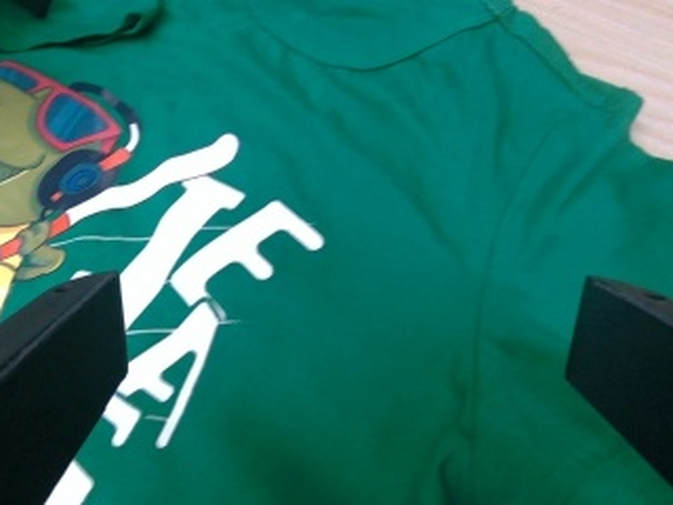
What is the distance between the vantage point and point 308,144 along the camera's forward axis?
7.03 inches

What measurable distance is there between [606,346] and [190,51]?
0.198m

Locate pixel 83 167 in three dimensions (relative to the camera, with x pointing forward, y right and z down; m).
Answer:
(0.170, -0.099, -0.033)

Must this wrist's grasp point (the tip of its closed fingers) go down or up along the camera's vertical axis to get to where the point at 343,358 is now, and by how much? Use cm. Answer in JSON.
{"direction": "down", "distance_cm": 2.5}

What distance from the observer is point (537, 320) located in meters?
0.146

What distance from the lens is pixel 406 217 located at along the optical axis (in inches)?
6.42

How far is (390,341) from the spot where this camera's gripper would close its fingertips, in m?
0.039

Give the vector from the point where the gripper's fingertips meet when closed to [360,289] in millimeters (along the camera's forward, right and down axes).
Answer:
(37, 8, 5)

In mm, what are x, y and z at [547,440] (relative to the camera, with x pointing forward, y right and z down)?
(130, 58, 52)

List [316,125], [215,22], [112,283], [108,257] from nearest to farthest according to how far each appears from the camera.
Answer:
[112,283]
[108,257]
[316,125]
[215,22]

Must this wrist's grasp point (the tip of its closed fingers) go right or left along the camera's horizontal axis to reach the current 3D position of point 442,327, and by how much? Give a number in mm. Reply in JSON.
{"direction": "right", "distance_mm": 33}

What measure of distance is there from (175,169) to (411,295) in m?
0.099

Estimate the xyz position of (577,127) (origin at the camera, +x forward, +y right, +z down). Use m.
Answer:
(0.184, 0.093, -0.049)

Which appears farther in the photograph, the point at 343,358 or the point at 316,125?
the point at 316,125

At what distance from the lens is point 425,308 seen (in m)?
0.147

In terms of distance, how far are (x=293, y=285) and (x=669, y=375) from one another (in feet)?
0.332

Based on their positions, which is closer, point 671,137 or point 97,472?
point 97,472

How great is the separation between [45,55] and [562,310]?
0.781 ft

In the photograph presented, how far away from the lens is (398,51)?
204mm

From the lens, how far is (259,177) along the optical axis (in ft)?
0.558

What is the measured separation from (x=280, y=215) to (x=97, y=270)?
0.065m

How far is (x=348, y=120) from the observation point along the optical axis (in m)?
0.185

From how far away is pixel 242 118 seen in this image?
184 mm

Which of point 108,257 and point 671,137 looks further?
point 671,137

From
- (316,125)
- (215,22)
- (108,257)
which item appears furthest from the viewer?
(215,22)

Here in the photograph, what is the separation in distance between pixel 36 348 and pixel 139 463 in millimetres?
79

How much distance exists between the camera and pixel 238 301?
146mm
